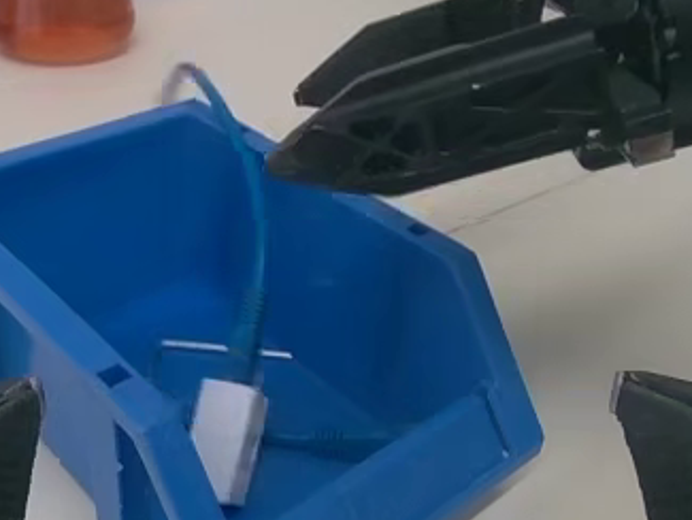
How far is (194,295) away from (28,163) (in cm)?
8.9

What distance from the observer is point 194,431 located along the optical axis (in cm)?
25.7

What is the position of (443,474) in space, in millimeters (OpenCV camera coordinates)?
(27, 60, 233)

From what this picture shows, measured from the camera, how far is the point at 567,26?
19.6 cm

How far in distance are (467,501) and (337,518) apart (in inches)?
1.79

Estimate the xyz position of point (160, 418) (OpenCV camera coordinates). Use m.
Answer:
(-0.042, 0.036, 0.186)

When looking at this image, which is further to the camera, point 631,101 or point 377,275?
point 377,275

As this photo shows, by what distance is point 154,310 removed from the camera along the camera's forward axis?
0.323 metres

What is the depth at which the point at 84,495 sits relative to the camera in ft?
0.834

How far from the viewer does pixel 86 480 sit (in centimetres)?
24.9

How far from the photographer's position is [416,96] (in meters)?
0.192

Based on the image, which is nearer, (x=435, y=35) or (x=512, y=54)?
(x=512, y=54)

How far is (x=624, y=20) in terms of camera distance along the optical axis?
0.196 metres

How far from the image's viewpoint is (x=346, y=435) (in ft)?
0.932

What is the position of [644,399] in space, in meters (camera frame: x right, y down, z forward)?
(0.034, 0.016, 0.099)

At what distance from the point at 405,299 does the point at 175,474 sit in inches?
4.31

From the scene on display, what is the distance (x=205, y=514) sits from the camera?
188mm

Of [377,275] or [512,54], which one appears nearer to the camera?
[512,54]

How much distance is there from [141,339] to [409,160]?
0.490 feet

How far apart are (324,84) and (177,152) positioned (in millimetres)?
72

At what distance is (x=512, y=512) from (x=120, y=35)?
0.444m
